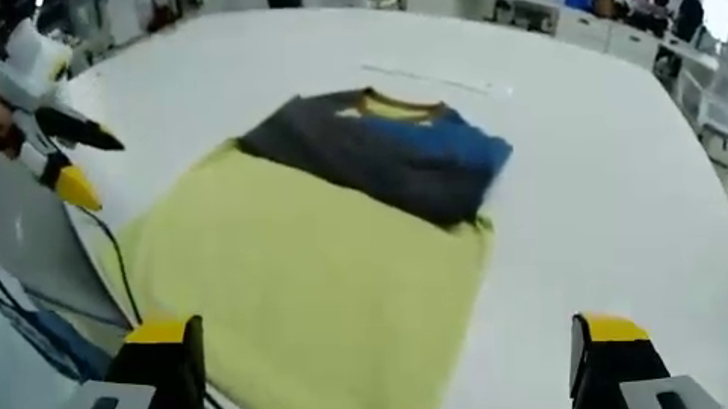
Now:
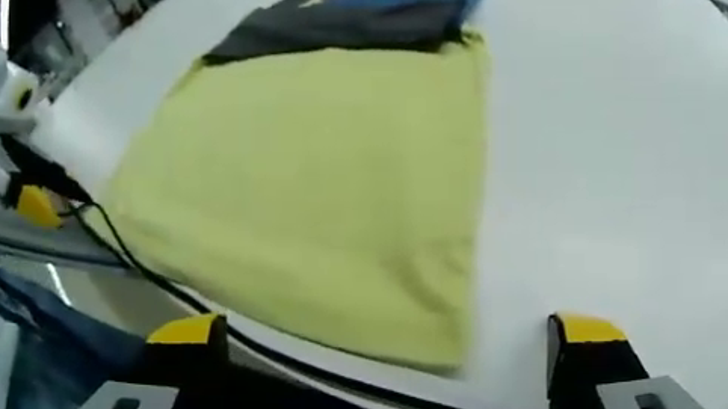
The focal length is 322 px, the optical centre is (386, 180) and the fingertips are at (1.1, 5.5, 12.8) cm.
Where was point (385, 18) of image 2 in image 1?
[415, 174]
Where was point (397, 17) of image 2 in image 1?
[426, 177]
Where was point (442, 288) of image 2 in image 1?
out of view
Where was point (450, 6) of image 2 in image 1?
[475, 179]
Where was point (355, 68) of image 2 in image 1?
[375, 224]
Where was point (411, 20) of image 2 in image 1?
[437, 186]
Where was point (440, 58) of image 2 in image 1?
[451, 238]
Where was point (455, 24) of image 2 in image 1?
[473, 206]
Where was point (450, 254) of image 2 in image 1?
out of view
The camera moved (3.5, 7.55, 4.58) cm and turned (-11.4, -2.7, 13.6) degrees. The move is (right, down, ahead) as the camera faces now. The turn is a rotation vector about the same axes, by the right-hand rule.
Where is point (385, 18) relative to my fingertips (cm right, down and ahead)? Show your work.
Same point in image 1: (415, 174)
Lens distortion: too large to triangulate
Estimated depth ≈ 28.6 cm
Right of the camera ≈ 0.0 cm
Down from the camera ≈ -15.8 cm
From the fingertips = (right, down, depth) - fingertips = (0.0, -15.8, 28.6) - (1.1, 5.5, 12.8) = (-1.1, -21.3, 15.8) cm
Is that point where the fingertips would close? no
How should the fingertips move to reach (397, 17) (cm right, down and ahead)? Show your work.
Same point in image 1: (426, 177)
Lens distortion: too large to triangulate
Estimated depth ≈ 28.3 cm
Right of the camera ≈ 1.1 cm
Down from the camera ≈ -15.8 cm
From the fingertips = (right, down, depth) - fingertips = (1.1, -15.8, 28.3) - (1.1, 5.5, 12.8) = (0.0, -21.3, 15.5) cm
Is that point where the fingertips would close? no
